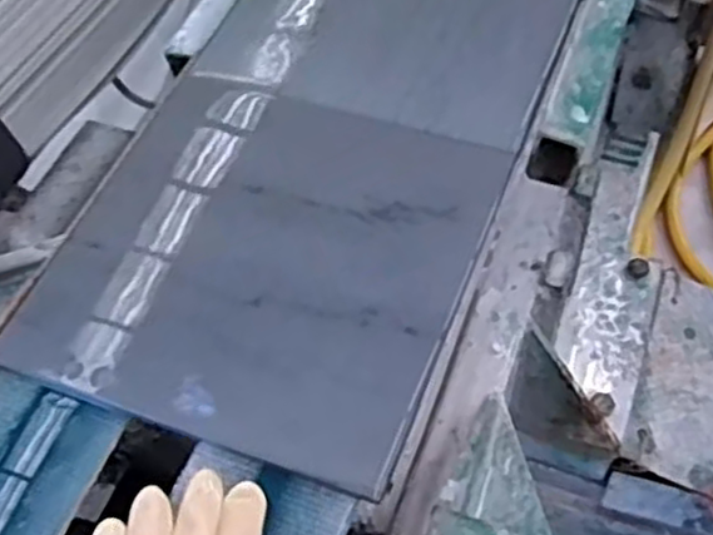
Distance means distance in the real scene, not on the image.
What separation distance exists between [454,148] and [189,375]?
27.1cm

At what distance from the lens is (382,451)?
57.2 cm

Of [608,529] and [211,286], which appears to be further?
[608,529]

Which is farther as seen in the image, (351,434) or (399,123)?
(399,123)

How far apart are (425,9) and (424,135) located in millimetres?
152

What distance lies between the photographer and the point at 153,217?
68.1 cm

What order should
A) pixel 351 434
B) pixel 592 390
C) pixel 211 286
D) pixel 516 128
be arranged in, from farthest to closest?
pixel 592 390
pixel 516 128
pixel 211 286
pixel 351 434

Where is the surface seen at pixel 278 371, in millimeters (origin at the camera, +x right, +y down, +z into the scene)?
(-53, 71, 612)

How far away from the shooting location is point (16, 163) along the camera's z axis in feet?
3.117

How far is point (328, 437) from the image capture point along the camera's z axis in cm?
58.1

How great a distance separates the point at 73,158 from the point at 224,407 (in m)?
0.705

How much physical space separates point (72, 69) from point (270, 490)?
23.56 inches

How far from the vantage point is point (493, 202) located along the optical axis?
2.197ft

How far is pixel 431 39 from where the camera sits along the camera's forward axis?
776 mm

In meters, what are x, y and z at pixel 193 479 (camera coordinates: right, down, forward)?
(-0.104, 0.136, 0.573)

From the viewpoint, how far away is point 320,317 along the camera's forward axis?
629 mm

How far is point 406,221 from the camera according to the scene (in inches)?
26.33

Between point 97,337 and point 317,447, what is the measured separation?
0.180m

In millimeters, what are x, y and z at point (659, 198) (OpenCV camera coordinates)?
(496, -113, 1441)

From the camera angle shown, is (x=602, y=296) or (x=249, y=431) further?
(x=602, y=296)

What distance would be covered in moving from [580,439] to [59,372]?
0.534 m

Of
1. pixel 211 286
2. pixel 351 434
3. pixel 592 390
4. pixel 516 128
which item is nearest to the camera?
pixel 351 434

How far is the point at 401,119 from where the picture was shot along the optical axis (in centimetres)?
72.5
